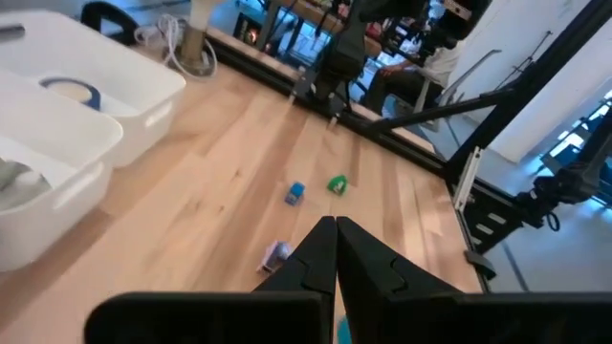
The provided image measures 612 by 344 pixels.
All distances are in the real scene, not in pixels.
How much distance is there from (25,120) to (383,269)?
384 mm

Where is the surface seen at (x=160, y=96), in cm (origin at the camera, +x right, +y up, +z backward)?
(-20.1, 10.7, -41.9)

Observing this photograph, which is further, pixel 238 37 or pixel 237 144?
pixel 238 37

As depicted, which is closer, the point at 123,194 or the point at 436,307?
the point at 436,307

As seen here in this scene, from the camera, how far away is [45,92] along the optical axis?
28.2cm

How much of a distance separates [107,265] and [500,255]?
100.89 inches

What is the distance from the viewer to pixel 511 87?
2.024 feet

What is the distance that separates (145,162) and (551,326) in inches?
16.27

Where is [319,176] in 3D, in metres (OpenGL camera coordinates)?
(0.020, -0.002, -0.525)

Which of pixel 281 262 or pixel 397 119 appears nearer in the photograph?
pixel 281 262

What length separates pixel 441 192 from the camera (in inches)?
27.26

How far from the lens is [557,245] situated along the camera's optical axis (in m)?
2.772

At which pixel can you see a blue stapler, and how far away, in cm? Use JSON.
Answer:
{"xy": [295, 194], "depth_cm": 43.2}

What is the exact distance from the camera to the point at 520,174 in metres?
3.833

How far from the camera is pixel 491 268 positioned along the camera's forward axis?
1.740 feet

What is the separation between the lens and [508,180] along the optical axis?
11.436 feet

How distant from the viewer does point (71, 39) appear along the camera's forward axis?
1.304 ft

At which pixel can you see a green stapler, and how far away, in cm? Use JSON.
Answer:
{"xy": [337, 184], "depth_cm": 50.8}

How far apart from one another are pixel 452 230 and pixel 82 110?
1.947 feet
